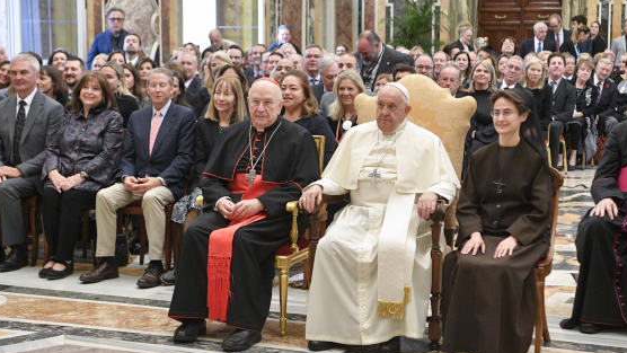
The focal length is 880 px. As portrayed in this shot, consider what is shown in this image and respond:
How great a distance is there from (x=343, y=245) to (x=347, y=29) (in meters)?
10.8

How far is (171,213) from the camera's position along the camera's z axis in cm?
552

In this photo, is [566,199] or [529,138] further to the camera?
[566,199]

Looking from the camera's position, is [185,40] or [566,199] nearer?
[566,199]

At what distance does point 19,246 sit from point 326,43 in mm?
9260

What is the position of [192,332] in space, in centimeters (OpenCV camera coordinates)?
(-59, 76, 433)

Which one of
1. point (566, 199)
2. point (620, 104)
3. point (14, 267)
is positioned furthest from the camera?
point (620, 104)

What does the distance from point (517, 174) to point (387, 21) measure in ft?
34.7

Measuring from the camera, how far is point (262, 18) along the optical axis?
1171 centimetres

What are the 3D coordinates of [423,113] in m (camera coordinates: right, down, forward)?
(0.62, -0.36, 4.98)

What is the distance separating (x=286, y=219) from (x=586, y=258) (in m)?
1.53

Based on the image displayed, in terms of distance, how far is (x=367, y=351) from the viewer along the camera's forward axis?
417 centimetres

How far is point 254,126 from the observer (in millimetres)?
4878

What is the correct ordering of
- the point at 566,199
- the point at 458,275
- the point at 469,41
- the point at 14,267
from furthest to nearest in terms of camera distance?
the point at 469,41
the point at 566,199
the point at 14,267
the point at 458,275

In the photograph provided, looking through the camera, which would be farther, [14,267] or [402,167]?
[14,267]

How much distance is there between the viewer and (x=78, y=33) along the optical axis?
9832 millimetres

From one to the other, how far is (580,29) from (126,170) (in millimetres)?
8316

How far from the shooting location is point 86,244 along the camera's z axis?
6.02 metres

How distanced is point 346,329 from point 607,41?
1056cm

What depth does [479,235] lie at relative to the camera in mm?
4096

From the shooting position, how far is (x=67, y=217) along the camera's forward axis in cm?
565

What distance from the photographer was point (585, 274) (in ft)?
14.6

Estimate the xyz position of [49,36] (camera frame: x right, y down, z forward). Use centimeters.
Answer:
(-293, -155, 983)
